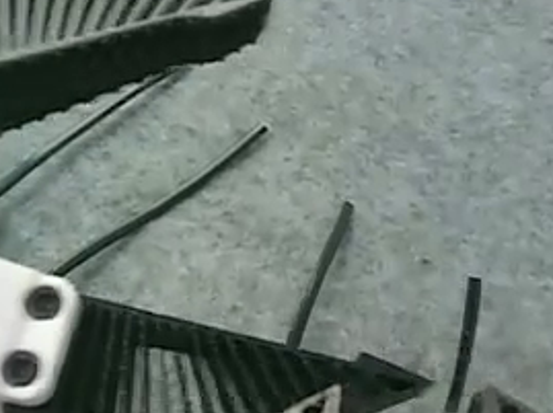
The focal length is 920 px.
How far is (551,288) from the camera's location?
1.273 feet

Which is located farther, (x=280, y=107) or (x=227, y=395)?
(x=280, y=107)

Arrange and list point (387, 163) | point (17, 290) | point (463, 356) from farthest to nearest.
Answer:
point (387, 163), point (463, 356), point (17, 290)

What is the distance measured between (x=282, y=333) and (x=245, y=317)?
1.5 centimetres

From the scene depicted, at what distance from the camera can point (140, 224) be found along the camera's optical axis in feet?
1.253

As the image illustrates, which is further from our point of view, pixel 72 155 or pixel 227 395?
pixel 72 155

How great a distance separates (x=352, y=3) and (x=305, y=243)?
156 millimetres

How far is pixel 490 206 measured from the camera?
40.9 centimetres

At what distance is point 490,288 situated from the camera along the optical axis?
38.4 cm

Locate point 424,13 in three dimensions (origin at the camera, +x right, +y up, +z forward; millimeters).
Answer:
(77, 101, 483)

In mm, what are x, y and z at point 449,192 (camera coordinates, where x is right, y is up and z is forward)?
(77, 7, 411)

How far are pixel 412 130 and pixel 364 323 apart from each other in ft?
0.354

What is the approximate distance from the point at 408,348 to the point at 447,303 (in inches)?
1.14

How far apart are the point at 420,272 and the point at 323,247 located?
42 mm

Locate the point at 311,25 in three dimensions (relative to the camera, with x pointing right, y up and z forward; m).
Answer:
(0.018, 0.090, 0.467)

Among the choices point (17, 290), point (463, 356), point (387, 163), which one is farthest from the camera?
point (387, 163)

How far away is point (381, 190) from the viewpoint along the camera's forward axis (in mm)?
407

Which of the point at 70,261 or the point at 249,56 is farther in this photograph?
the point at 249,56

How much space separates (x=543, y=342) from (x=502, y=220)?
6.1 centimetres

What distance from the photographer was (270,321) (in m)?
0.362

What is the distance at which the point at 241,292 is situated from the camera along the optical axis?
1.206 ft

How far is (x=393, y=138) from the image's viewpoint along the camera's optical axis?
42.6 centimetres

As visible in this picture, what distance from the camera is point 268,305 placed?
1.201 ft
